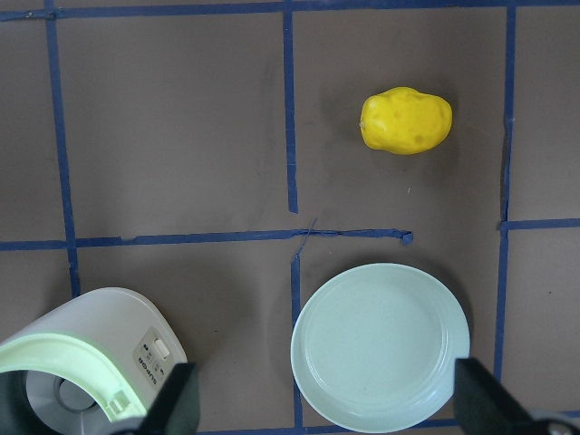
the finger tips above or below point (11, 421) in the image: above
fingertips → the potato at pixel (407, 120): 0.296 meters
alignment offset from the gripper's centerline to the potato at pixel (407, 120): right by 0.097 meters / up by 0.127 meters
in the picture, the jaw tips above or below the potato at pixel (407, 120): below
